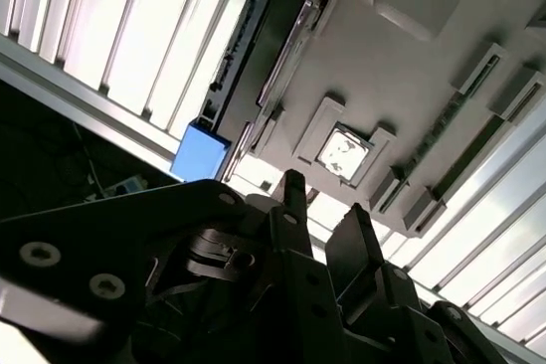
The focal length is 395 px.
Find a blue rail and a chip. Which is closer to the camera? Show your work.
Blue rail: pixel (200, 153), depth ~ 18.0 cm
Chip: pixel (346, 153), depth ~ 31.9 cm
Depths: 18.0 < 31.9
Closer: blue rail
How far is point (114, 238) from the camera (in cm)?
7.9
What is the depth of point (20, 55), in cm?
32.3
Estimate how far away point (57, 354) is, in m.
0.066
